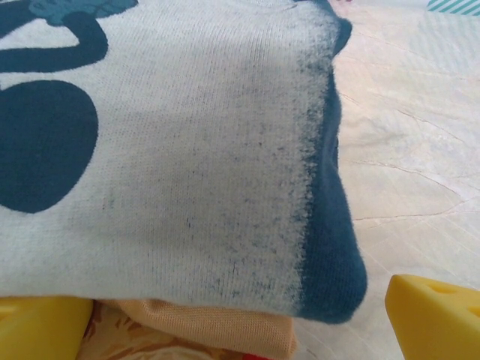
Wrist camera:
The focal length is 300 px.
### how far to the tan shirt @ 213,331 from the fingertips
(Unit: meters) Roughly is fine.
About 0.02 meters from the tan shirt @ 213,331.

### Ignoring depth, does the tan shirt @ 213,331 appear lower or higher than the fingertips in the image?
The tan shirt @ 213,331 is lower in the image.

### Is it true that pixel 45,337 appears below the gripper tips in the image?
Yes.

